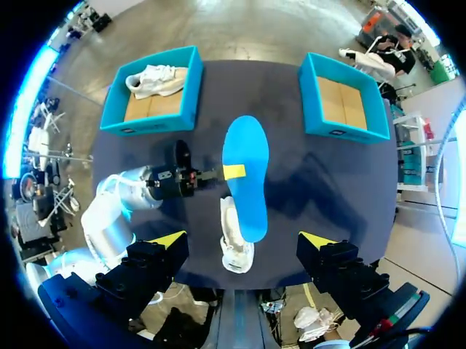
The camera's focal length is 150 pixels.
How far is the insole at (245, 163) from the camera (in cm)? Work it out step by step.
True size ≈ 25.3 cm
Opposite edges: (245, 115), (245, 239)
Apparent size = 239 − 115 = 124 px
Distance from the camera = focal length × true size ÷ apparent size = 150 × 25.3 ÷ 124 = 30.6 cm
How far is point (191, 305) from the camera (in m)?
1.29
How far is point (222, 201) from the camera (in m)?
0.46
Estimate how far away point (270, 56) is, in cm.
129.4
